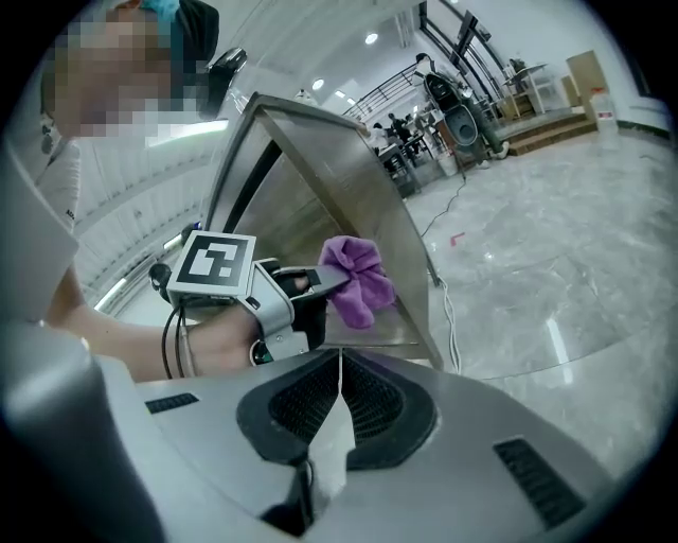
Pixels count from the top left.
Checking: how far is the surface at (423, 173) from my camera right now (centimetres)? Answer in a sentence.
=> The camera is separated from the surface at (423, 173) by 211.6 centimetres.
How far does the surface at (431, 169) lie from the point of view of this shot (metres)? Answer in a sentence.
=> In camera coordinates, the surface at (431, 169) has a depth of 2.018 metres.
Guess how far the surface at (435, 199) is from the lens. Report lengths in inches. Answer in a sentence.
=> The surface at (435, 199) has a depth from the camera of 59.0 inches.
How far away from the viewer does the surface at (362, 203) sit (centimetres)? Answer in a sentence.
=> The surface at (362, 203) lies at roughly 26.5 centimetres from the camera.
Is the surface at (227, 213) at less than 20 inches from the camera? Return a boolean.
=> true
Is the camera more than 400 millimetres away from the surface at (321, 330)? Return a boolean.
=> false
